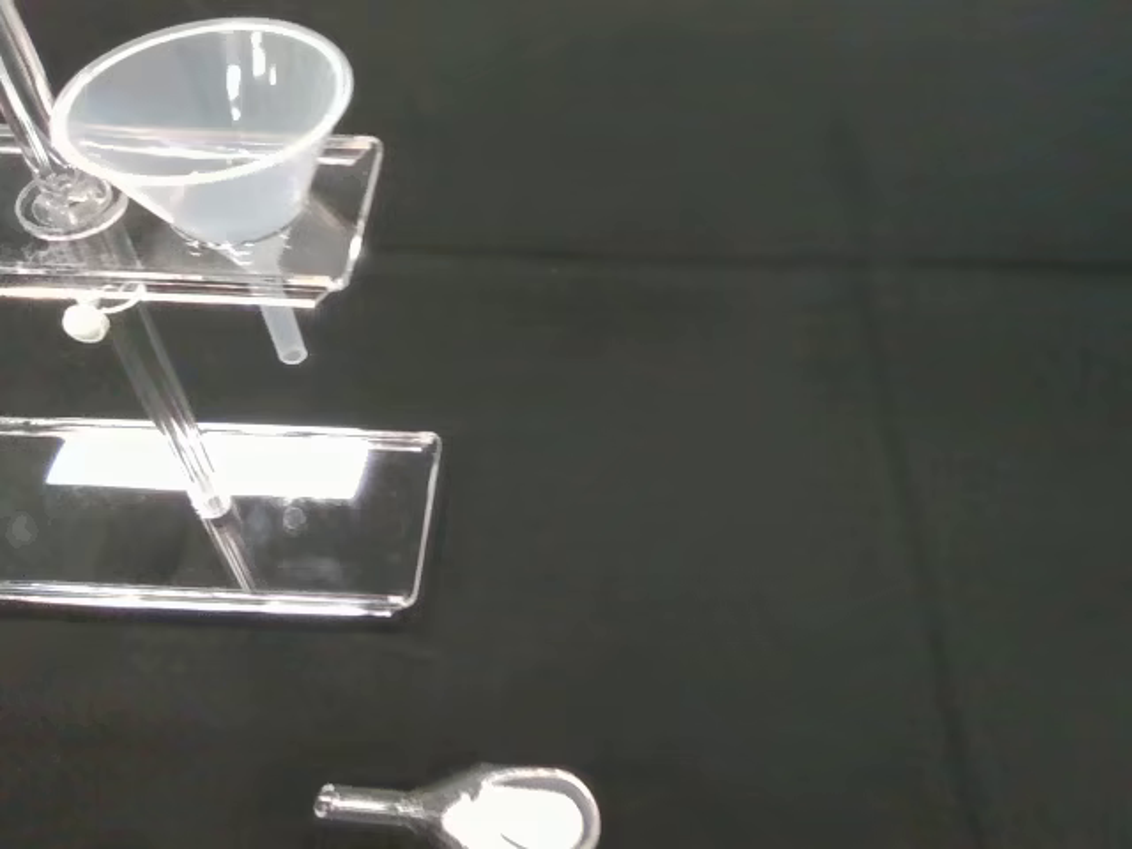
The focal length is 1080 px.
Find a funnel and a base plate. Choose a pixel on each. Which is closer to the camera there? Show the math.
Funnel: pixel (206, 119), depth: about 35.4 cm
Base plate: pixel (99, 526), depth: about 49.8 cm
Depths: 35.4 < 49.8
Closer to the camera: funnel
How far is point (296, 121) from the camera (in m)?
0.35
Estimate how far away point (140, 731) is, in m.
0.44
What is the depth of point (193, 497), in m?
0.48
